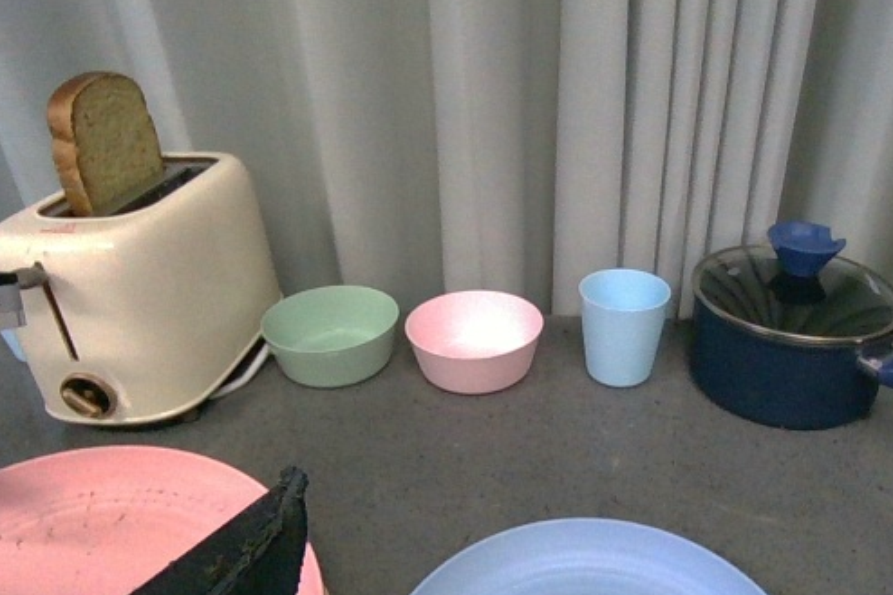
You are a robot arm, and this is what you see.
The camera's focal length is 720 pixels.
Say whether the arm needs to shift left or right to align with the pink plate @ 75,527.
It's left for the pink plate @ 75,527.

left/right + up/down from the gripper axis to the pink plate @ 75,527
It's 287 millimetres to the left and 240 millimetres down in the gripper's frame.

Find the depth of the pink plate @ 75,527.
Somewhere near 427 millimetres.

